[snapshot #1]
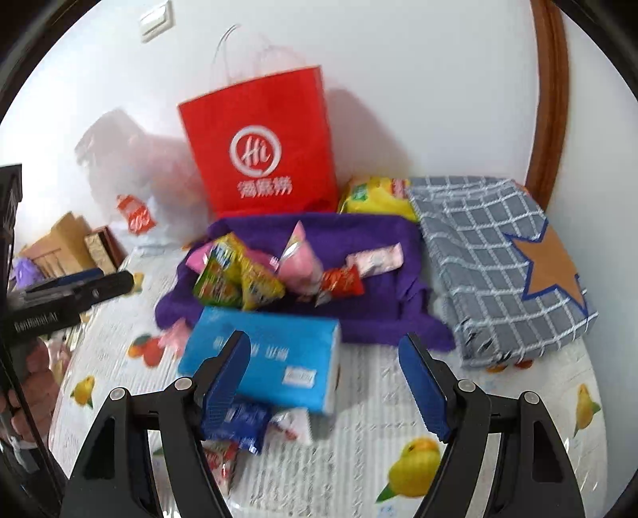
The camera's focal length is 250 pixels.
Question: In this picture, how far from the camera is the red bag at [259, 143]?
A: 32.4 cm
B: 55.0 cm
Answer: A

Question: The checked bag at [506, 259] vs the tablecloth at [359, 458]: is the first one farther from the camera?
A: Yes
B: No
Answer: A

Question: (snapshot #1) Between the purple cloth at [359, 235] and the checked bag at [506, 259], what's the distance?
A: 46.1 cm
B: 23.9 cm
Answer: B

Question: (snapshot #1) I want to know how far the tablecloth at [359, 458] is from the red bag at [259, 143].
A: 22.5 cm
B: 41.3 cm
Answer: B

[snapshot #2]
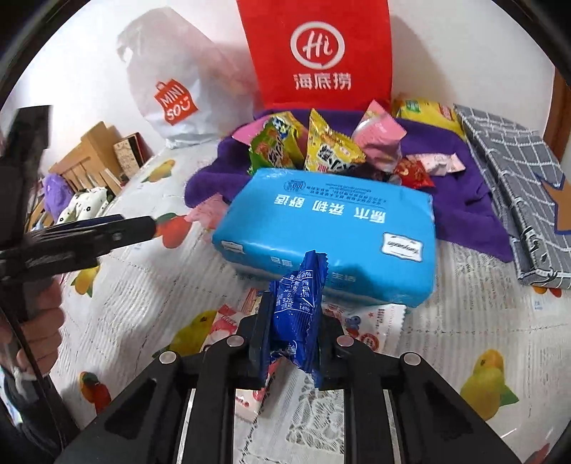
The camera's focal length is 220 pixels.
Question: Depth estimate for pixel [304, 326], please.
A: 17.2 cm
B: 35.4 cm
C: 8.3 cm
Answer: C

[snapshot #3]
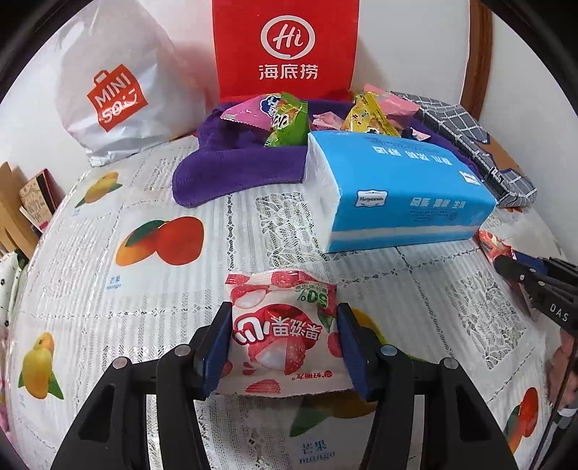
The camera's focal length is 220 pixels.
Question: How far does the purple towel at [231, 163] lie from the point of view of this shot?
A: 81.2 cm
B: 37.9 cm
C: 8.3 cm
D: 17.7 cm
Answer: D

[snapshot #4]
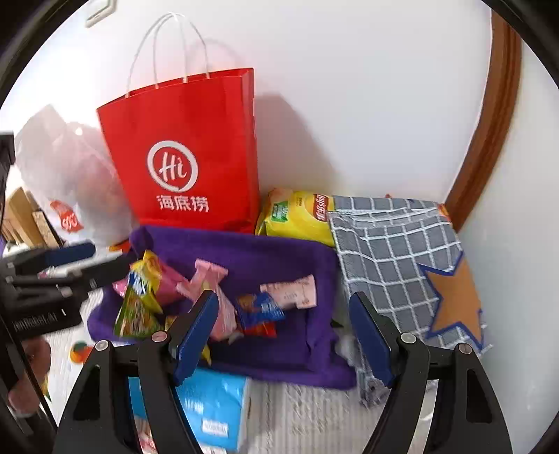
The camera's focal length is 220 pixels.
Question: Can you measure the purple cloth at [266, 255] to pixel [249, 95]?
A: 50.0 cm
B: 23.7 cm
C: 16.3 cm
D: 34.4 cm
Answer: B

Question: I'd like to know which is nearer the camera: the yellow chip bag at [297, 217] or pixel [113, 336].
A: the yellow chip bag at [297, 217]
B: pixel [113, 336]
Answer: B

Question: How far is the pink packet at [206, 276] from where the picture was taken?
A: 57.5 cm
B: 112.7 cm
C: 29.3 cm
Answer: C

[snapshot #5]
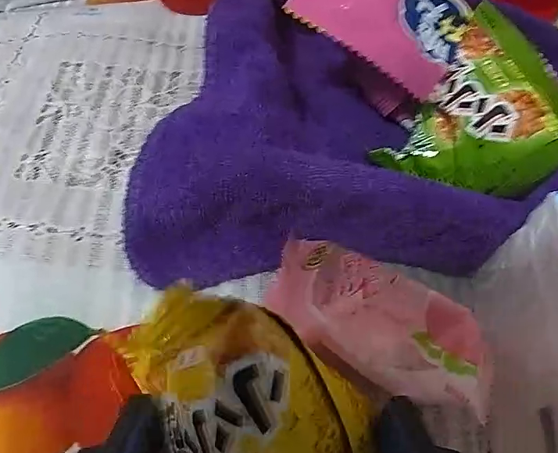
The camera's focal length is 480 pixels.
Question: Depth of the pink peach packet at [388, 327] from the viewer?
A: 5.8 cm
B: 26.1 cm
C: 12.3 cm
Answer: C

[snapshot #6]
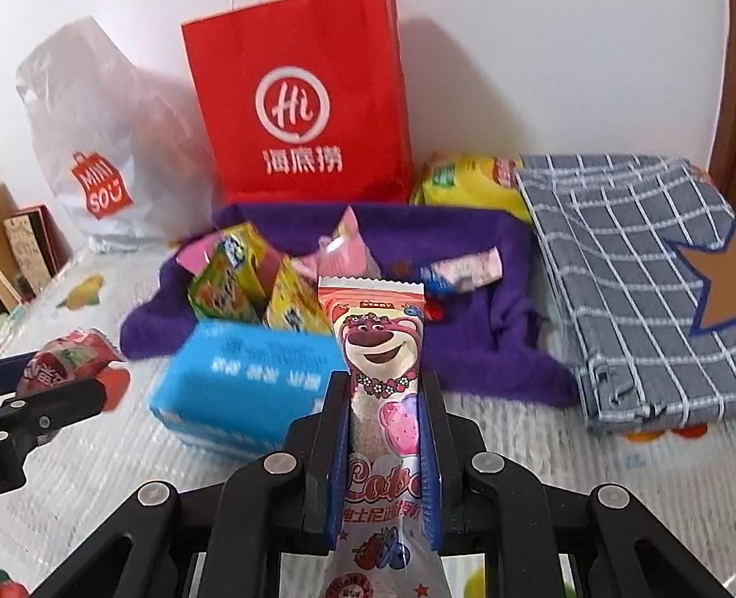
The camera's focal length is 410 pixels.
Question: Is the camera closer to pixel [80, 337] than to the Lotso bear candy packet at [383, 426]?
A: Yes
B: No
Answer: B

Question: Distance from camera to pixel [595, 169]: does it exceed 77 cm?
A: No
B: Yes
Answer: A

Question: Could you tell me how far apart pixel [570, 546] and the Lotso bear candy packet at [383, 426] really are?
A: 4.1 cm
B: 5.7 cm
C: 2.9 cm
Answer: B

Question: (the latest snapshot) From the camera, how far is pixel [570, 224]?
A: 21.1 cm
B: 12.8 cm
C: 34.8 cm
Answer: C

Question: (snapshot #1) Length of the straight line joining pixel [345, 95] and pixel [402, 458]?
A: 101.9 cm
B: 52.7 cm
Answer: B

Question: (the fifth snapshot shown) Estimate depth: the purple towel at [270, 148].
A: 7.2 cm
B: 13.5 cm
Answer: B

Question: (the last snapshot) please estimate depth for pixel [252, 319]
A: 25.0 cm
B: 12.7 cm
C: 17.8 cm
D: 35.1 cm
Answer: D

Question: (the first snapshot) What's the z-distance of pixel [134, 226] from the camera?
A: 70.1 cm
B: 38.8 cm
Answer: B

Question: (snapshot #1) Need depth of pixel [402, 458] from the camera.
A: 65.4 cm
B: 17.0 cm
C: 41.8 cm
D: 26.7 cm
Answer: B

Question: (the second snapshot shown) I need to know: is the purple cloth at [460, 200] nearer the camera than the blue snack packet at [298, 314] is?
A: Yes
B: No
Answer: B

